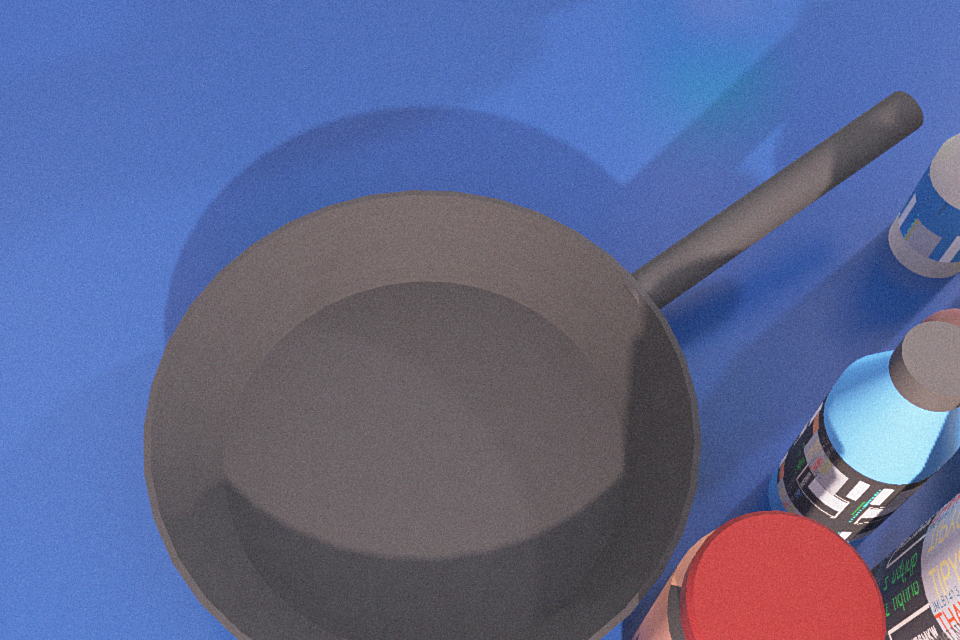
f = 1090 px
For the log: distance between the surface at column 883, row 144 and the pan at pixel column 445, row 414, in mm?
It's about 250 mm.
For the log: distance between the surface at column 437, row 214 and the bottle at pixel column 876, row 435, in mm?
It's about 233 mm.
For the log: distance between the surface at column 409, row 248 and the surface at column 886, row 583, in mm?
It's about 266 mm.
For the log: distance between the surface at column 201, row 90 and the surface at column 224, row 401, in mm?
It's about 204 mm.
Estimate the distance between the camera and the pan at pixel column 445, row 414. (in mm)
The depth is 516 mm.
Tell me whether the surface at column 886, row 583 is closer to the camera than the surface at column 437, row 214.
Yes
